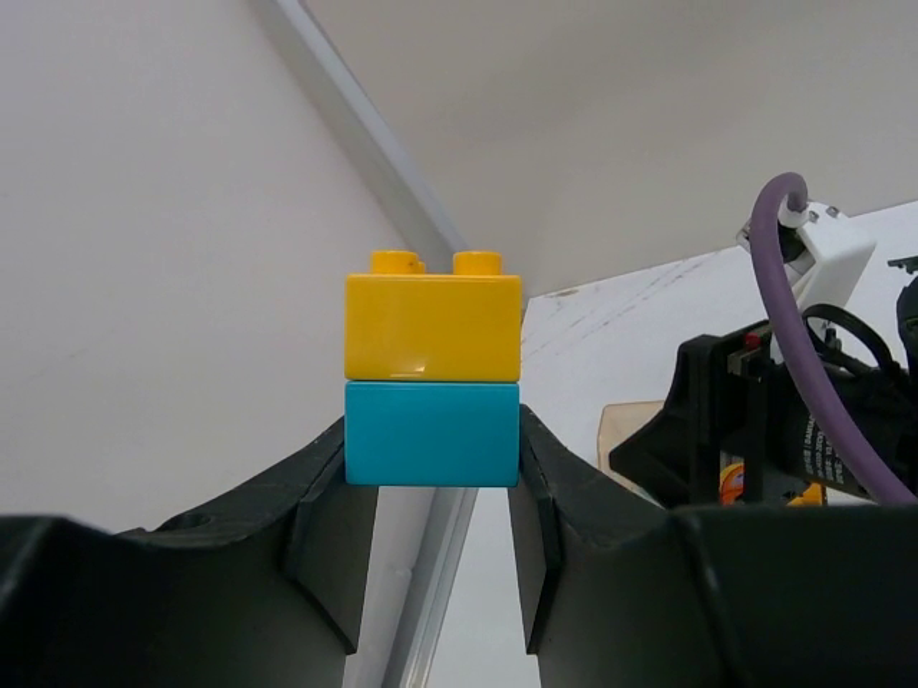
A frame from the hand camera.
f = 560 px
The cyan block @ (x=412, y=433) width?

Just about 1.9 centimeters.

